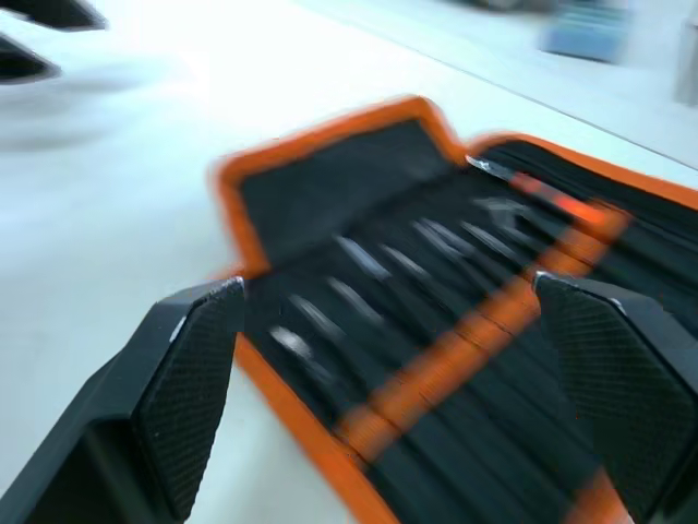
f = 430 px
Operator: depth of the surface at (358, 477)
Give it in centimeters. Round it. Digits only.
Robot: 14
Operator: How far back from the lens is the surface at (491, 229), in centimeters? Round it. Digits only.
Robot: 22
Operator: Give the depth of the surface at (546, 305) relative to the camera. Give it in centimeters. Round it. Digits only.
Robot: 10
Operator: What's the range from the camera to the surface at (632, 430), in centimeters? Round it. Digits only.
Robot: 7
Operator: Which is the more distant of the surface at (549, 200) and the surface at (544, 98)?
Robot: surface at (544, 98)
